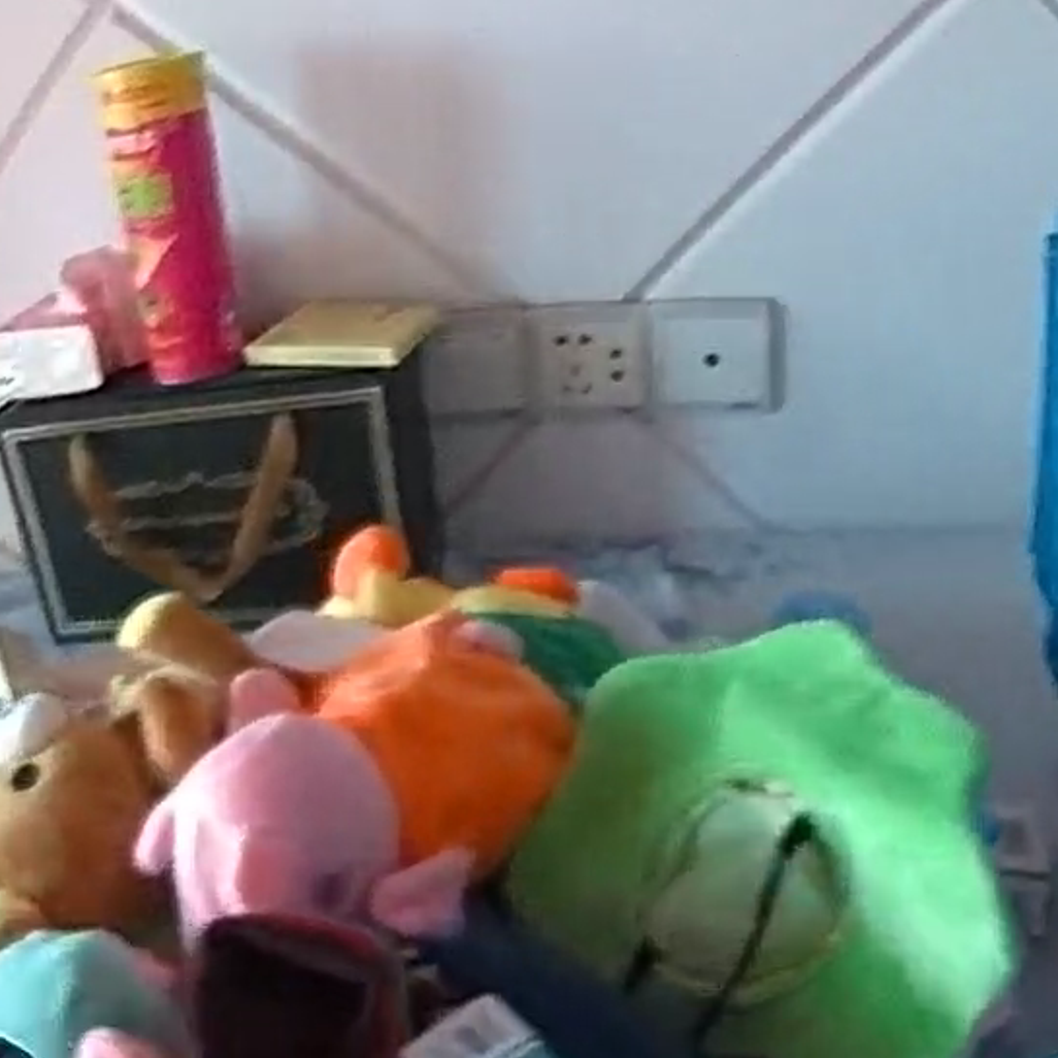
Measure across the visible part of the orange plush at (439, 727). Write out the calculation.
Physical span ≈ 9.8 cm
Edges: (370, 643), (523, 829)
Span in the image = √((523 - 370)² + (829 - 643)²) = 241 px
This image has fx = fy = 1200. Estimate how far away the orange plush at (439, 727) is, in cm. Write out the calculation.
Distance = focal length × physical span / span in the image = 1200 × 9.8 / 241 = 48.8 cm
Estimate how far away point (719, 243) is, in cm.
76.0
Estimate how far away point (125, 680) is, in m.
0.54
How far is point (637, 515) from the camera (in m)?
0.87
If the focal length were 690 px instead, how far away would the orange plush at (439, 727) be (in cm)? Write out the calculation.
Distance = focal length × physical span / span in the image = 690 × 9.8 / 241 = 28.1 cm
